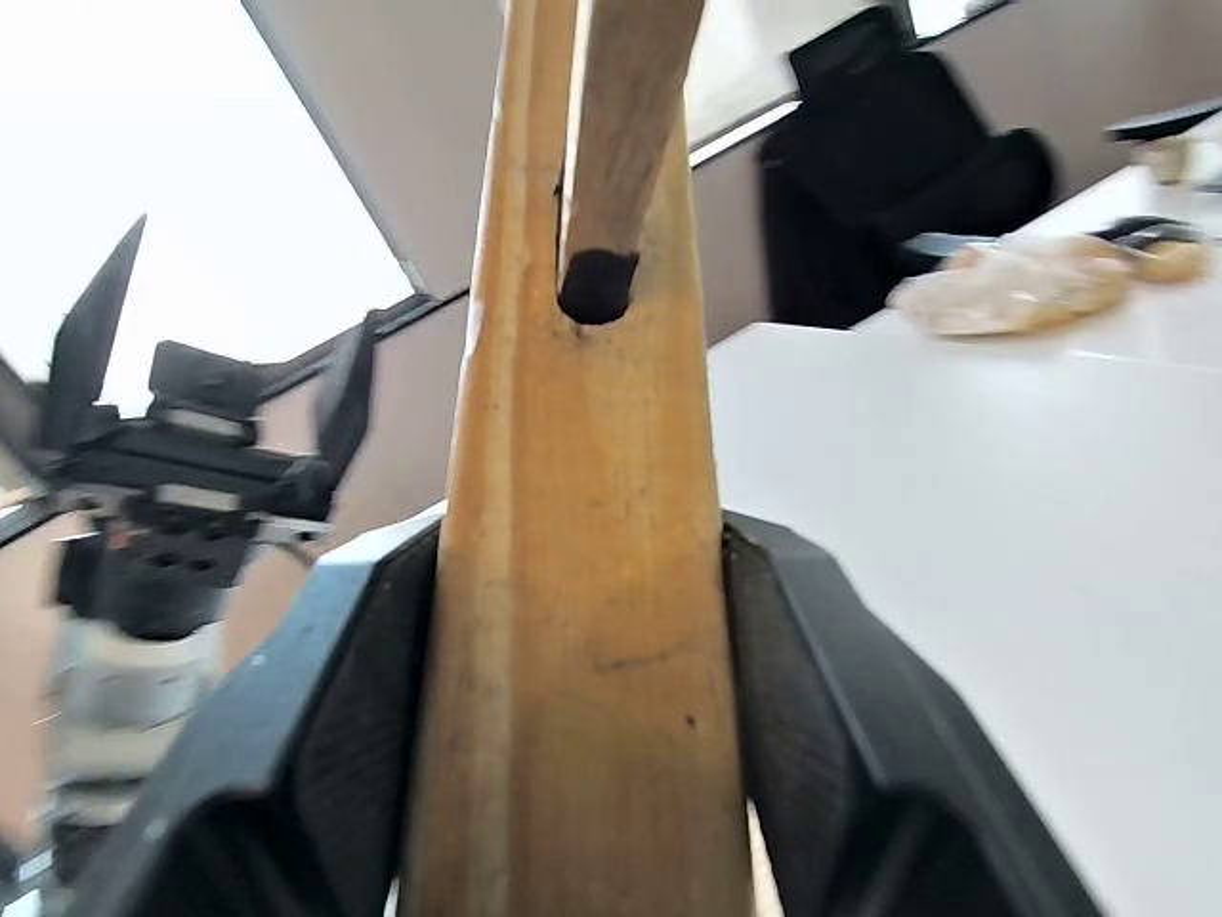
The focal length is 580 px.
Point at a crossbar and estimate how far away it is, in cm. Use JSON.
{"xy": [623, 134], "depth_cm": 7.1}
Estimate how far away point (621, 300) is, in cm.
9.4
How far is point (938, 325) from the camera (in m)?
0.613
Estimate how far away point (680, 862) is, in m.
0.070
